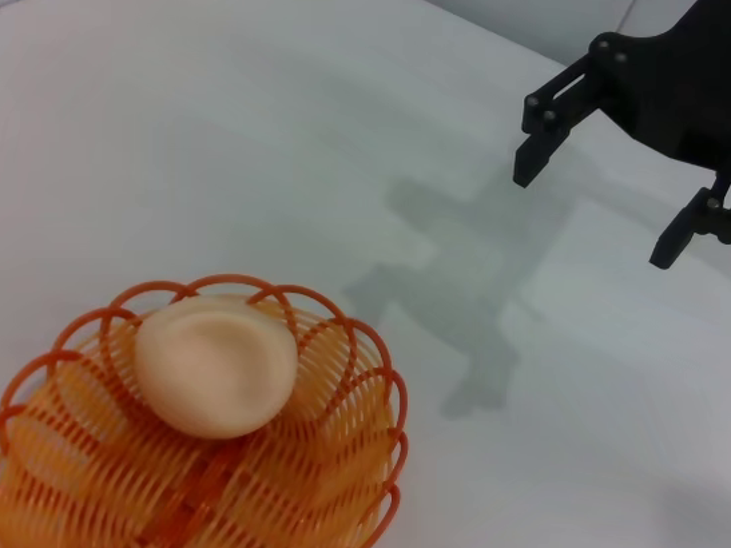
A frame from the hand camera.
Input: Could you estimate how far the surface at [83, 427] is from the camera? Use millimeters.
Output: About 302 millimetres.
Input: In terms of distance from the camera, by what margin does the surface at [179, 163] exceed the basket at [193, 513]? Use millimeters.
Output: It's 195 millimetres farther away.
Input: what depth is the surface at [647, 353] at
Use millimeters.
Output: Depth: 509 millimetres.
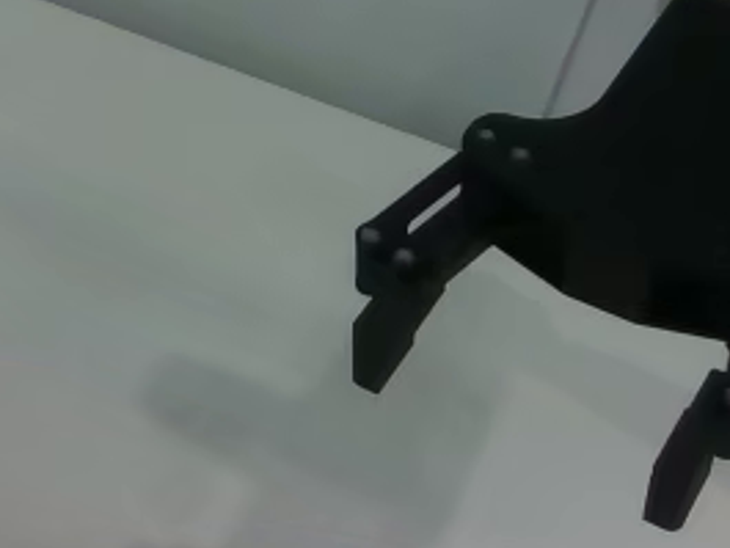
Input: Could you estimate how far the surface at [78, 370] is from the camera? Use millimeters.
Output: About 572 millimetres.
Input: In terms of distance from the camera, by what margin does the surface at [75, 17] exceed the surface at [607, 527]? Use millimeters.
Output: It's 270 millimetres farther away.
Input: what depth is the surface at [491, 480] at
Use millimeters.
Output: Depth: 613 millimetres.
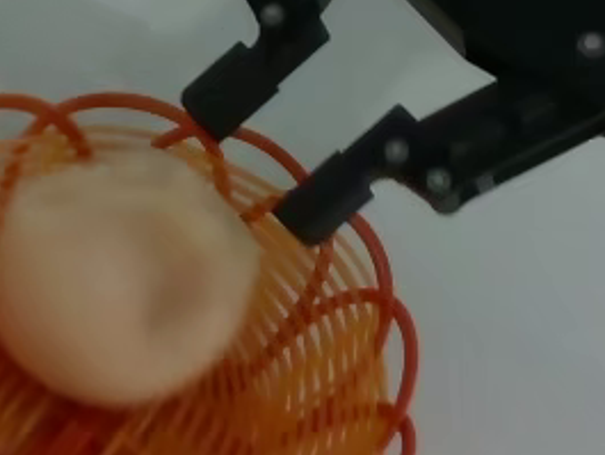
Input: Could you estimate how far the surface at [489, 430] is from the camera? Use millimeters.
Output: About 397 millimetres.
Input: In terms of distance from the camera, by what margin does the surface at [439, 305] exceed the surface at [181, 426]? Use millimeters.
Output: It's 101 millimetres farther away.
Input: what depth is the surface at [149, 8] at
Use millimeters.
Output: Depth: 447 millimetres.
